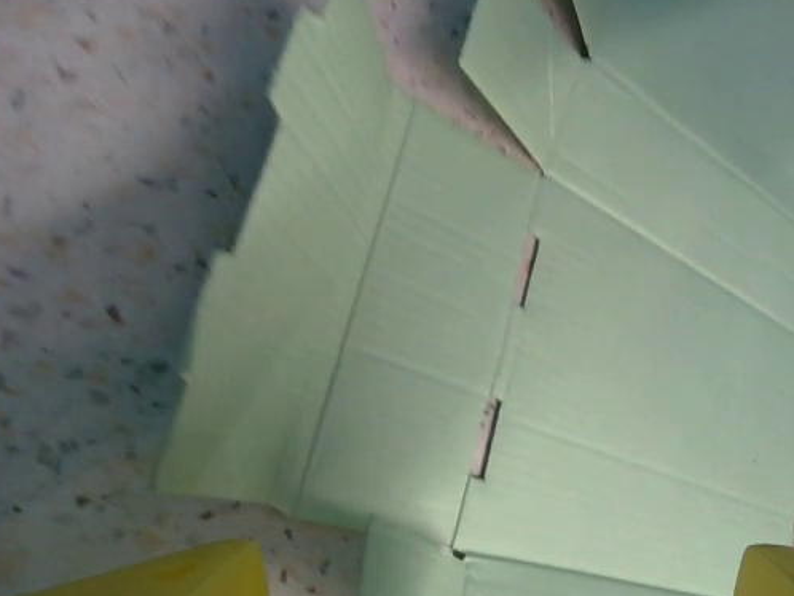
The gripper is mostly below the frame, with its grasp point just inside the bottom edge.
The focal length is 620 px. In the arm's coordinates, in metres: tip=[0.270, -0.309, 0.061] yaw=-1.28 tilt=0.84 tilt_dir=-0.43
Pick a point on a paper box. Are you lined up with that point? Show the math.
Paper box: at (619, 413)
Spot straight below the gripper: (367, 529)
Gap right in the image ≈ 0.078 m
Gap up in the image ≈ 0.026 m
Image right, in the arm's axes = (cos(yaw), sin(yaw)) = (cos(-1.28), sin(-1.28)) = (0.287, -0.958)
Image up, in the arm's axes = (-sin(yaw), cos(yaw)) = (0.958, 0.287)
Move = gap right * image right + gap up * image up = 0.078 * (0.287, -0.958) + 0.026 * (0.958, 0.287) = (0.047, -0.067) m
Target = tip + move = (0.270, -0.309) + (0.047, -0.067) = (0.317, -0.376) m
Length of the move = sqrt(0.047^2 + (-0.067)^2) = 0.082 m
Lined up (within 0.02 m)? 0.082 >= 0.02, so no
